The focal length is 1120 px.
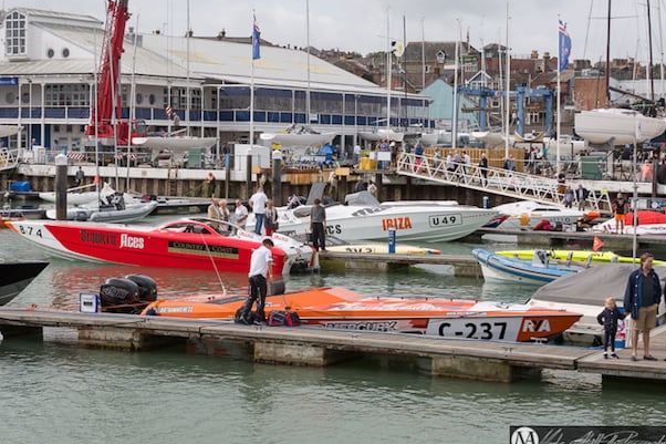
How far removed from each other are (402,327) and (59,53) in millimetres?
61356

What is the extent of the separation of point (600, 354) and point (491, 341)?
1795 millimetres

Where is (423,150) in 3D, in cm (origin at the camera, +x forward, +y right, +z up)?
(5654, 455, 363)

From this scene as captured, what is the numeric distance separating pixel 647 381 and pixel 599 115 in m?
37.2

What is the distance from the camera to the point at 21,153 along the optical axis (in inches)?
2574

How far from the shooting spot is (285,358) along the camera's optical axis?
59.2 ft

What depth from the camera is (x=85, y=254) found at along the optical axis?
1233 inches

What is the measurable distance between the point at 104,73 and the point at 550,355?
53235 mm

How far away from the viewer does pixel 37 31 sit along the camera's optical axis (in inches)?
2996

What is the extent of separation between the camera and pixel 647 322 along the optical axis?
15.8m

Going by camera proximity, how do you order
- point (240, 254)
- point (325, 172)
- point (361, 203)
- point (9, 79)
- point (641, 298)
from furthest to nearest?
point (9, 79)
point (325, 172)
point (361, 203)
point (240, 254)
point (641, 298)

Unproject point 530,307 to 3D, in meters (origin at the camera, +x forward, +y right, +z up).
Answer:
(18.98, 3.35, -1.44)

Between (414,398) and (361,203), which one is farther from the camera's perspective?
(361,203)

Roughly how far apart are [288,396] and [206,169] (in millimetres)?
43085

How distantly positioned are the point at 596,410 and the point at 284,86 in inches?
2400

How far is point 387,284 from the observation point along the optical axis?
2869cm

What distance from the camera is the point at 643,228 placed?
36.2m

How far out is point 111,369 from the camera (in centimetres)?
1835

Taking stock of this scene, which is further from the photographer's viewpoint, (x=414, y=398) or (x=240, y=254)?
(x=240, y=254)

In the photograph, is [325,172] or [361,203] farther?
[325,172]

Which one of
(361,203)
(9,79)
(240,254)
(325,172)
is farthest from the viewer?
(9,79)

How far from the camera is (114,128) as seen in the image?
61.9 metres

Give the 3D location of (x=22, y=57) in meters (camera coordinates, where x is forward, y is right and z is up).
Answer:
(75.90, -21.06, 11.19)
